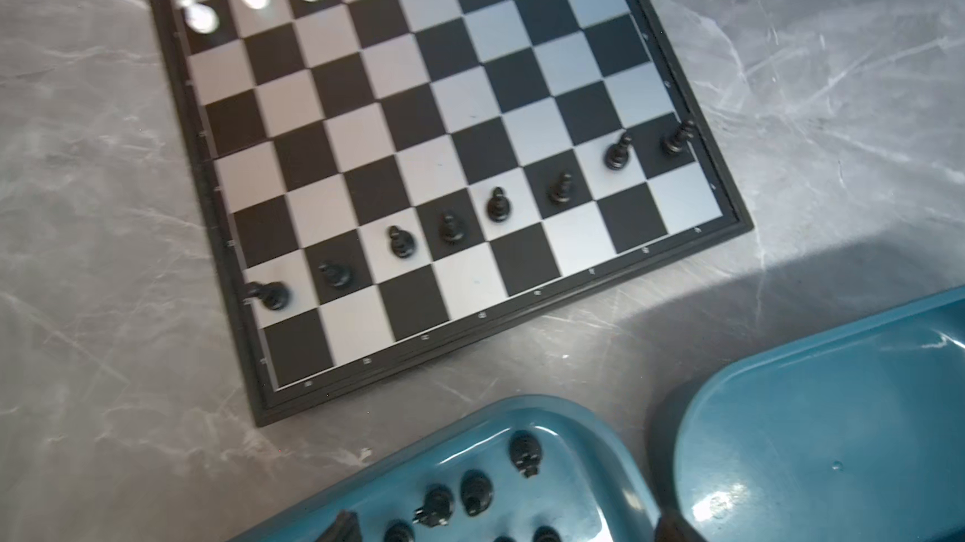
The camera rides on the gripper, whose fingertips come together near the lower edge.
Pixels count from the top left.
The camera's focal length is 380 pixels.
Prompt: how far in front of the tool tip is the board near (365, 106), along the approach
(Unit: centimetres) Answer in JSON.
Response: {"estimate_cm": 21.3}

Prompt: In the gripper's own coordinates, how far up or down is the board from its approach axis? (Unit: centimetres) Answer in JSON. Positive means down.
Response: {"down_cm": -9.4}

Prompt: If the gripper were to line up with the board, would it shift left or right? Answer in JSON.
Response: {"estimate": "left"}

